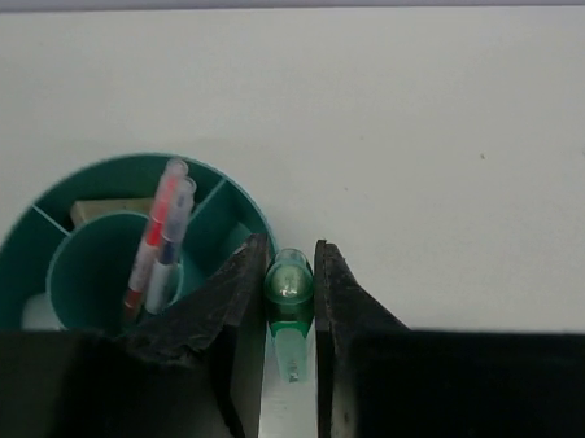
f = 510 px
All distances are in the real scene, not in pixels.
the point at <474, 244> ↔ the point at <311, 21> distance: 9.0 in.
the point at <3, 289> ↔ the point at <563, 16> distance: 18.3 in.
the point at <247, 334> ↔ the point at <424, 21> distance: 15.7 in.
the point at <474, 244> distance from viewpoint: 14.0 in.
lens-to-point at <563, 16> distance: 16.6 in.
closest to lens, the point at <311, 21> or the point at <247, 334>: The point at <247, 334>.
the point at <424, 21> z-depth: 16.7 in.
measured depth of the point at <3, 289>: 10.4 in.
